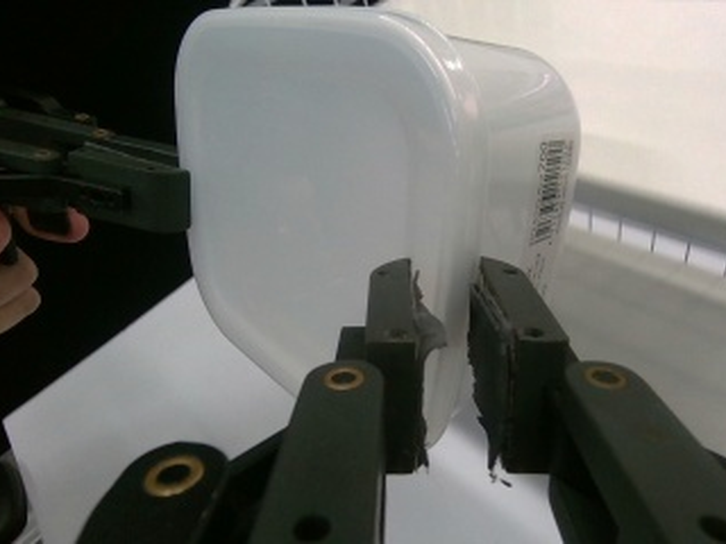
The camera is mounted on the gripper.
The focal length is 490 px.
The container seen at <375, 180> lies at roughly one hundred twenty-nine millimetres from the camera.
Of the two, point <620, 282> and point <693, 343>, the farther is point <620, 282>.
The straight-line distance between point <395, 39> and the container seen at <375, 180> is thirty-six millimetres.
